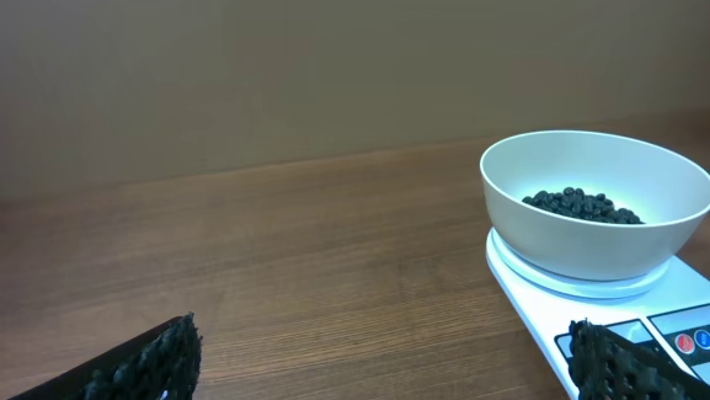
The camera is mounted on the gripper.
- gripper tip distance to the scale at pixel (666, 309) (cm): 27.9
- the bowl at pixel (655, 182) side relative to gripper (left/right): right
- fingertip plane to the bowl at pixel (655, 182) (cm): 24.2
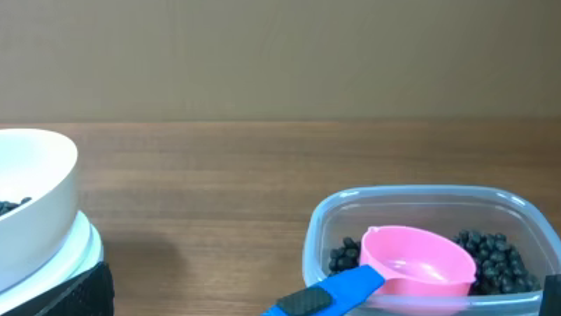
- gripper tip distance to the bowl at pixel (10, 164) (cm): 40.9
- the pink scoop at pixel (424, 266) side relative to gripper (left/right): right
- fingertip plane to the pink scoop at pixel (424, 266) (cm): 18.0
